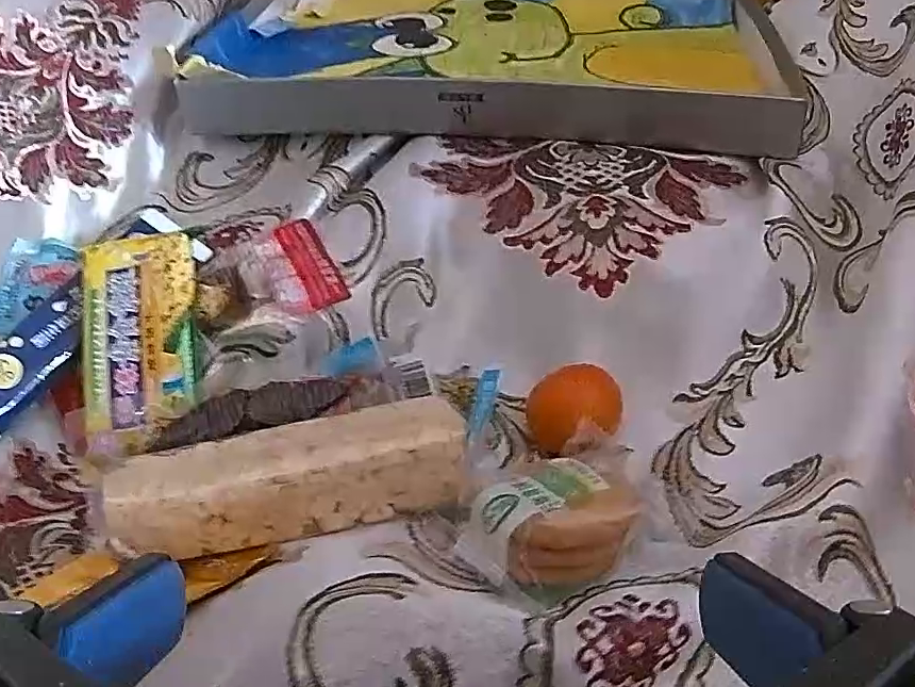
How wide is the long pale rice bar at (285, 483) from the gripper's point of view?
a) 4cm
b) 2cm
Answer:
a) 4cm
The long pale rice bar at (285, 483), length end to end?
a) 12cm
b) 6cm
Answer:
a) 12cm
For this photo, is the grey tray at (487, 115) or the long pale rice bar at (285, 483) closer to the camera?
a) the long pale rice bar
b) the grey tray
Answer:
a) the long pale rice bar
